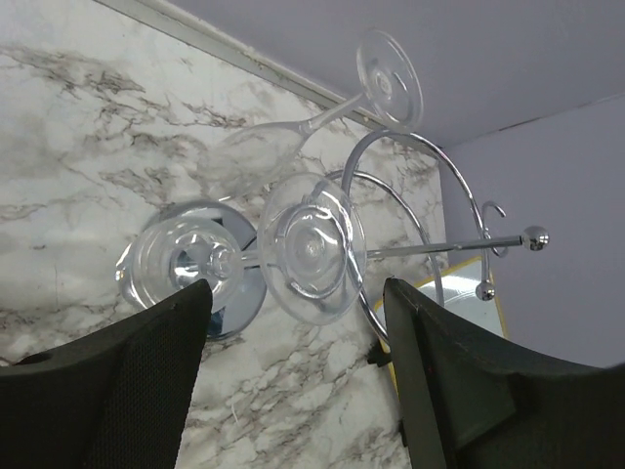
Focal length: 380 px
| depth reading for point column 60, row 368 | 6.5 cm. |
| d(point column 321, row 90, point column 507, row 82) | 31.2 cm. |
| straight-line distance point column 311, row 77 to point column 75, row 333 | 45.3 cm. |
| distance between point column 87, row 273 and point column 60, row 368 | 29.1 cm. |
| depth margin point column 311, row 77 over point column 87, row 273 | 25.4 cm. |
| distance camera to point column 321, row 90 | 58.4 cm. |
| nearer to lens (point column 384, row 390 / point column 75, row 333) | Point column 75, row 333. |
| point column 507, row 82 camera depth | 62.7 cm. |
